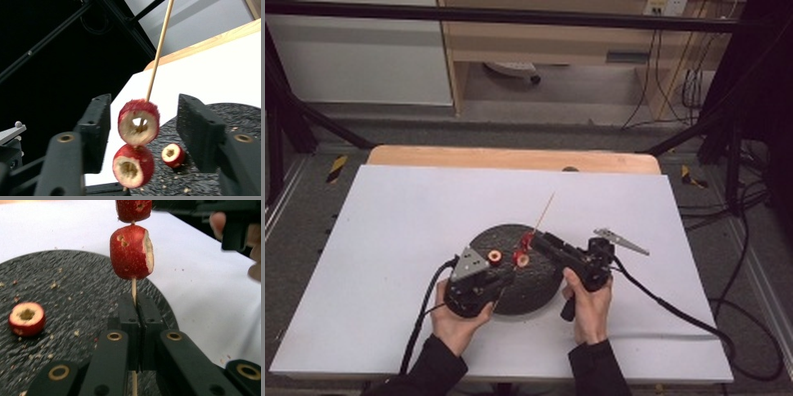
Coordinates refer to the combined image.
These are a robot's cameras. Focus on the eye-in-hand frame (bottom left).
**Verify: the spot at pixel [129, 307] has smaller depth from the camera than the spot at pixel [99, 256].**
yep

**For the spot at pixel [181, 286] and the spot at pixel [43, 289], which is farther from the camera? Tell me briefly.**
The spot at pixel [181, 286], by depth.

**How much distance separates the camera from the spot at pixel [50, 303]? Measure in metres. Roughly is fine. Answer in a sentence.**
It's roughly 0.18m from the lens.

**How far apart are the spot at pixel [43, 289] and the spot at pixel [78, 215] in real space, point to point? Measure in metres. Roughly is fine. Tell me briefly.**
Around 0.23m, point to point.

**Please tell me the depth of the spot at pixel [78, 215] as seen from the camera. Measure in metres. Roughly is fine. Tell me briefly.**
Approximately 0.35m.

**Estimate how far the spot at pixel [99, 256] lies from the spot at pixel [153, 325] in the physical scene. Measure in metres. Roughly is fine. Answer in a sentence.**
It's about 0.18m.

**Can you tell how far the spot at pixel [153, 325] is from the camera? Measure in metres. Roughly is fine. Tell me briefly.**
Looks like 0.07m.

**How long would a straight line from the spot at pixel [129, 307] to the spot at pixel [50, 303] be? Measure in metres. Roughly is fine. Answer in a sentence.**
I'd say 0.12m.

